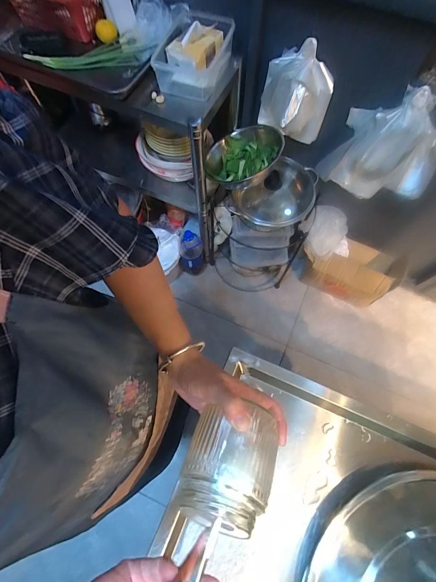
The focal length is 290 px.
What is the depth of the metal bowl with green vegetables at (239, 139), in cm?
92.3
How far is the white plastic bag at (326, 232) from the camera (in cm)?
112.9
